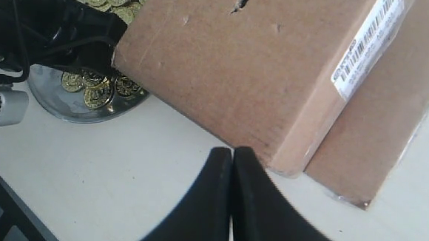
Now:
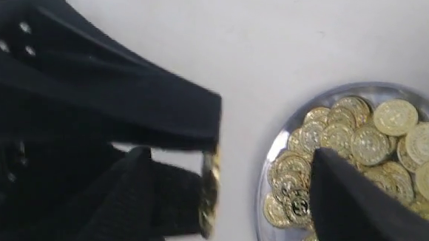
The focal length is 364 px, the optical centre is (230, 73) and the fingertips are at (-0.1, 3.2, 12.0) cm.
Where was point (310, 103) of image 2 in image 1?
out of view
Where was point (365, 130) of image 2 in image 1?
out of view
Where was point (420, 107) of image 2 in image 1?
out of view
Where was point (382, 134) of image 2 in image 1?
out of view
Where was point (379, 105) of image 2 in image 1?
out of view
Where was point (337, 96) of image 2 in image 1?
out of view
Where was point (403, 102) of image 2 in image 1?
out of view
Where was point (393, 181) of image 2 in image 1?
[133, 14]
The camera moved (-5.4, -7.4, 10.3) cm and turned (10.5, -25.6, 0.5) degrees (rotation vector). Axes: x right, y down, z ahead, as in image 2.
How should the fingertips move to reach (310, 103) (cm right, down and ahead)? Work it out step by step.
Same point in image 1: out of view, so can't triangulate
Estimated depth ≈ 37.3 cm
Right of the camera = (x - centre x) × depth / focal length = (310 - 230) × 37.3 / 364 = 8.2 cm
Down from the camera = (y - centre y) × depth / focal length = (103 - 73) × 37.3 / 364 = 3.1 cm
Offset = (right, down, depth) - fingertips = (8.2, 3.1, 37.3) - (-0.1, 3.2, 12.0) = (8.3, -0.1, 25.3) cm
Would closing now pinch that exact spot? no
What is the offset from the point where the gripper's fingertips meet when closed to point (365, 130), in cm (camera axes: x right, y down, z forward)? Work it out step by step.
Same point in image 1: out of view, so can't triangulate
Estimated depth ≈ 31.9 cm
Right of the camera = (x - centre x) × depth / focal length = (365 - 230) × 31.9 / 364 = 11.8 cm
Down from the camera = (y - centre y) × depth / focal length = (130 - 73) × 31.9 / 364 = 5.0 cm
Offset = (right, down, depth) - fingertips = (11.8, 5.0, 31.9) - (-0.1, 3.2, 12.0) = (11.9, 1.8, 19.9) cm
Would closing now pinch that exact spot? no
